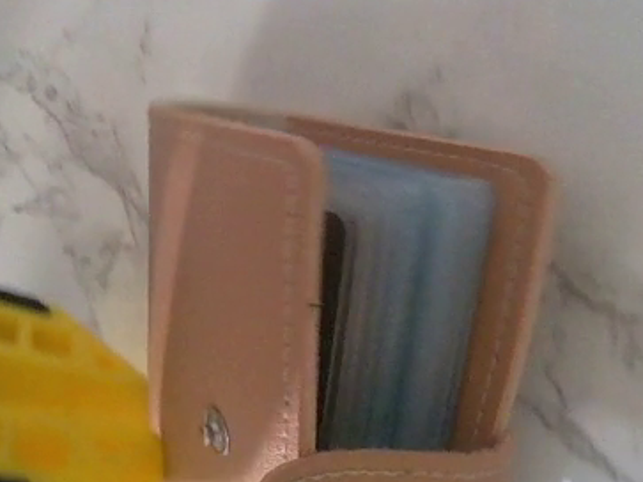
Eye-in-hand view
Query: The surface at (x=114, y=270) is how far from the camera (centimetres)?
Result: 18.2 cm
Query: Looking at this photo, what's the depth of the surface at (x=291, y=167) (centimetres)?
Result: 9.4 cm
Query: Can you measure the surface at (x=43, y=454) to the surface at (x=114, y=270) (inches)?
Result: 2.5 in
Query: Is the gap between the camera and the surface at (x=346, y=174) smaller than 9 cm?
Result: no
